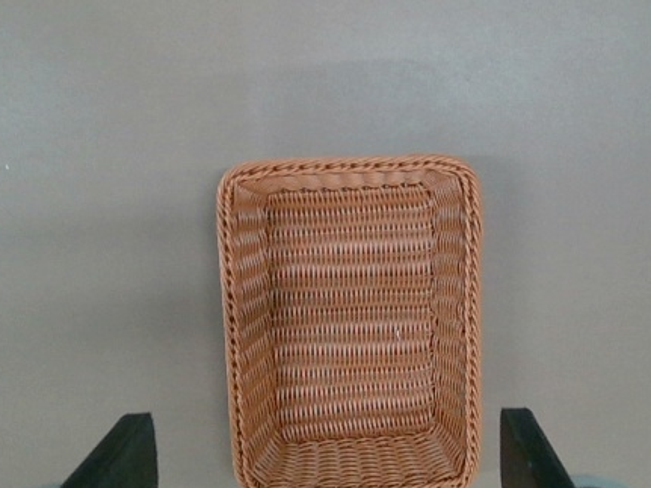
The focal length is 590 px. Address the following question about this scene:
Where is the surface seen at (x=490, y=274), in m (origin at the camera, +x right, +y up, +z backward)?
(0.172, -0.031, -0.603)

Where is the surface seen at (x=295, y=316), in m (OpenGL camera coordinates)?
(-0.030, -0.075, -0.618)

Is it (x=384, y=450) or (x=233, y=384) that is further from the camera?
(x=384, y=450)

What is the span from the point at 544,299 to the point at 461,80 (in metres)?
0.244

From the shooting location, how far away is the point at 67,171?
0.608 meters

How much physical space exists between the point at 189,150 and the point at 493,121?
307mm

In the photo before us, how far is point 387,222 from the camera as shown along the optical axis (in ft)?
1.950

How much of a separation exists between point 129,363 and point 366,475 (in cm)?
27.4

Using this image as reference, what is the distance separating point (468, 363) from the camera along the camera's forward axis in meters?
0.558

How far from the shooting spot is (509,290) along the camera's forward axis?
0.605 metres

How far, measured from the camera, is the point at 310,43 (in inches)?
22.34

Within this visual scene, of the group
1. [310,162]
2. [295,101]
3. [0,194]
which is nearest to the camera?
[310,162]

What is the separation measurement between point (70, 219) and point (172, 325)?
0.496 ft

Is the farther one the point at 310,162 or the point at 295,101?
the point at 295,101

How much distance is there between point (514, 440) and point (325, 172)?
434 millimetres

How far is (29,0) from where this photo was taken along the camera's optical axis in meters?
0.576

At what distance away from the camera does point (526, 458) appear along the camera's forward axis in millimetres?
123

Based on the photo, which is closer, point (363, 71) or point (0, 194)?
point (363, 71)

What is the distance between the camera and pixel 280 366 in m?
0.630

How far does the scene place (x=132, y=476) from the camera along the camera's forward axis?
0.461 feet

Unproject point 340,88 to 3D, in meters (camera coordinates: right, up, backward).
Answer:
(0.015, 0.155, -0.574)

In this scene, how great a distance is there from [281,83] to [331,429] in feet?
1.207

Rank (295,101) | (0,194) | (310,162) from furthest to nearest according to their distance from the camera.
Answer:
(0,194)
(295,101)
(310,162)
